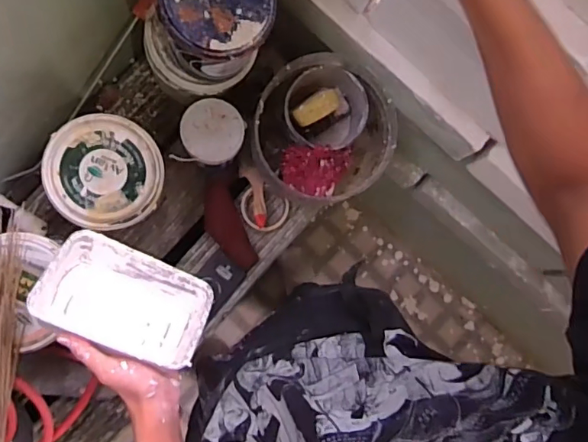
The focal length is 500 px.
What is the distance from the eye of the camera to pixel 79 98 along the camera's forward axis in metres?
0.929

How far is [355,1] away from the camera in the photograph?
0.798 m

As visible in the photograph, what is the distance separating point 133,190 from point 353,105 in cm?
45.6

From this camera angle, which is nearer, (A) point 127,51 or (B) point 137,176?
(B) point 137,176

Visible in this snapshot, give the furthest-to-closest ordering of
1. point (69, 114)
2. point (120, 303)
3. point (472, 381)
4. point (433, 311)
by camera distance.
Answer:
1. point (433, 311)
2. point (69, 114)
3. point (120, 303)
4. point (472, 381)

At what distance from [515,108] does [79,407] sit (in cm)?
89.5

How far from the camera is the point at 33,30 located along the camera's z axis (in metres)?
0.714

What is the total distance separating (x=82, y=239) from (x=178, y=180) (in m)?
0.468

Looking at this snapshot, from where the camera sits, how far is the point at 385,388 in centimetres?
39.7

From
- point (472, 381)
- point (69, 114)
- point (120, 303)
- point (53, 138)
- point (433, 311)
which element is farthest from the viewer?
point (433, 311)

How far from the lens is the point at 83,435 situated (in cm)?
94.9

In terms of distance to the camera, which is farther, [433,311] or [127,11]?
[433,311]

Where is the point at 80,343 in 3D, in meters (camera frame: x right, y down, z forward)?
(-0.214, 0.123, 0.506)

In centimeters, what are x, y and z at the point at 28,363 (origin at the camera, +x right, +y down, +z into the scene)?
(-46.4, 24.9, 88.2)

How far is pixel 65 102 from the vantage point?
2.994 ft

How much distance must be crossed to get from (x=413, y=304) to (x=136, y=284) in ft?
3.934

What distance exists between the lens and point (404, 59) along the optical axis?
82.3 cm

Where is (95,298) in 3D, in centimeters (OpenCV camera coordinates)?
(-22.2, 8.7, 56.4)

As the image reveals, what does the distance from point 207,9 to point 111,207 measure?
1.128 ft

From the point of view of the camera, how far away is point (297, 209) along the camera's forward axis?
3.422ft

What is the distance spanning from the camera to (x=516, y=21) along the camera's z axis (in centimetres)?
36.9

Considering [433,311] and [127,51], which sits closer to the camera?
[127,51]

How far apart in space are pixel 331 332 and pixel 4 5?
0.566 metres
